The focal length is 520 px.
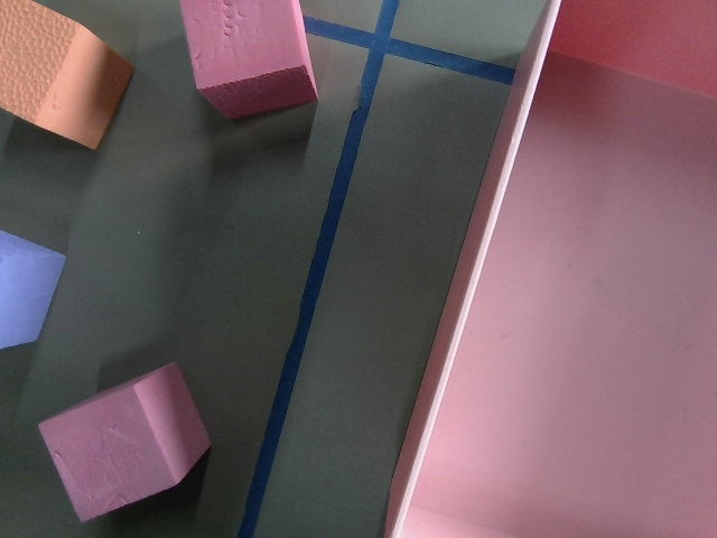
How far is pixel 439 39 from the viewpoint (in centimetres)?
32.5

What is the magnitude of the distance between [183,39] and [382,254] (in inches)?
7.42

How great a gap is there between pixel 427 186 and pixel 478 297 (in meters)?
0.077

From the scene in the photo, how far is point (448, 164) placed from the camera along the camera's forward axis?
32.6 cm

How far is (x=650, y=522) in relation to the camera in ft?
1.056

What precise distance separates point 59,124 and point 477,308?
268 mm

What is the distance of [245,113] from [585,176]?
0.708ft

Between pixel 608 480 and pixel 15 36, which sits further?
pixel 608 480

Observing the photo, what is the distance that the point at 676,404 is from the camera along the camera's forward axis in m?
0.321

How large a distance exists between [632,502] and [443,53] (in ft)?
1.004

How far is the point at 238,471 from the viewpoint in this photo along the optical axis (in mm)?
335

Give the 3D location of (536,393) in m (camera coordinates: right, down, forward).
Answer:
(0.111, 0.079, 0.324)

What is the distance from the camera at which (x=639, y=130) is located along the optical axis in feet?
1.047

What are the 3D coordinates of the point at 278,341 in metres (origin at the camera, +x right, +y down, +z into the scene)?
(-0.052, 0.048, 0.332)

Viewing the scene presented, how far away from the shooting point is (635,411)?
322mm

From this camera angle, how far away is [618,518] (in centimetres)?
32.3

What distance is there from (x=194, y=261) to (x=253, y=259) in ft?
0.127

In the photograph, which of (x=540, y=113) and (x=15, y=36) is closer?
(x=15, y=36)

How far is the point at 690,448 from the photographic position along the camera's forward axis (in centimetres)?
32.1

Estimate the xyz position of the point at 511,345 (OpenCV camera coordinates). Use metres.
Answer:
(0.096, 0.049, 0.324)
